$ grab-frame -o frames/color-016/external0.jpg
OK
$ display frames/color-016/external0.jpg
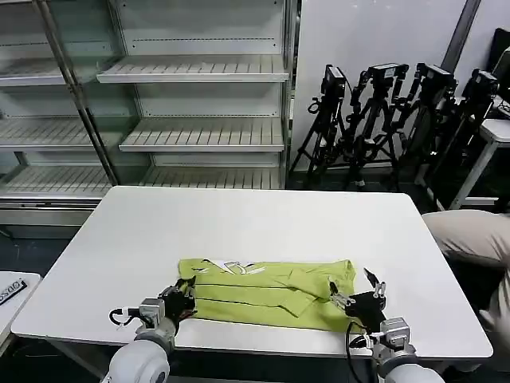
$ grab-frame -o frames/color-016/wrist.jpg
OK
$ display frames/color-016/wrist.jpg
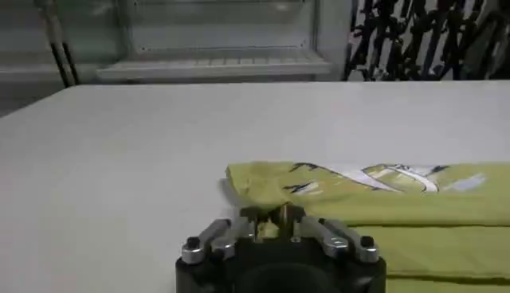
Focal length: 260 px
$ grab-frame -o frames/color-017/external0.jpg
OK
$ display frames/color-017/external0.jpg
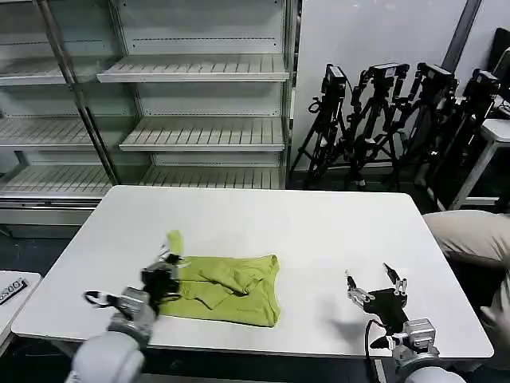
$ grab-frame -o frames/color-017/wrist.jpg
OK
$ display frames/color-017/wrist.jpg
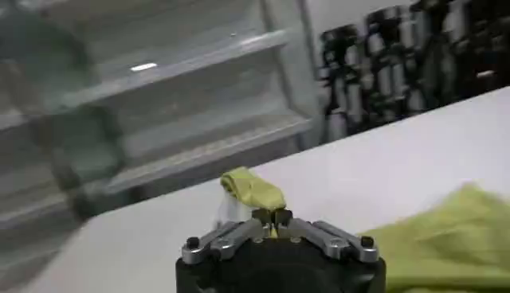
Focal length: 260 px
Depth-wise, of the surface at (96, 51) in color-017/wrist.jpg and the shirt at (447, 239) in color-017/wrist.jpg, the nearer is the shirt at (447, 239) in color-017/wrist.jpg.
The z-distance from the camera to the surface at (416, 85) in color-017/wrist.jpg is 1390 millimeters.
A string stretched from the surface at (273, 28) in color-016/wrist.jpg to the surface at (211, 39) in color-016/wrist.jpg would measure 288 millimeters.
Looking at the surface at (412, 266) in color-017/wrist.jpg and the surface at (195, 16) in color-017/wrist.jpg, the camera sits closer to the surface at (412, 266) in color-017/wrist.jpg.
